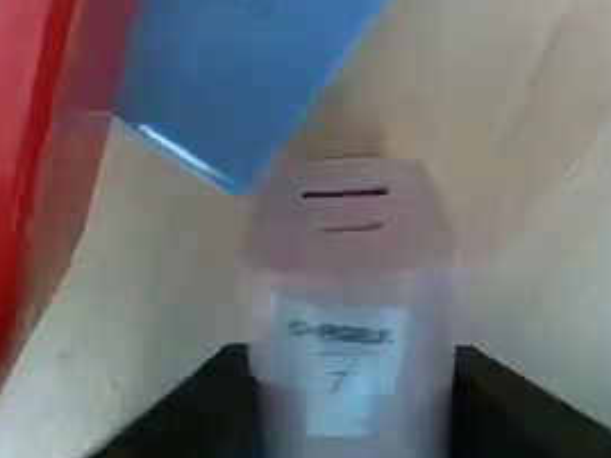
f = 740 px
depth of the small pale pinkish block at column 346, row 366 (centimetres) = 8.6
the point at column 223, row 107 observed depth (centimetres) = 8.7
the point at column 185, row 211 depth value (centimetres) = 12.2
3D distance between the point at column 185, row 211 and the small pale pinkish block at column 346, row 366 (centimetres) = 4.8
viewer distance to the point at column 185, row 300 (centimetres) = 12.9
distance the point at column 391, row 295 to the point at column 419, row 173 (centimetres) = 2.9
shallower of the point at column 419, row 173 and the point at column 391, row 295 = point at column 391, row 295
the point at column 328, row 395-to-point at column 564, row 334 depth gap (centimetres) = 5.2
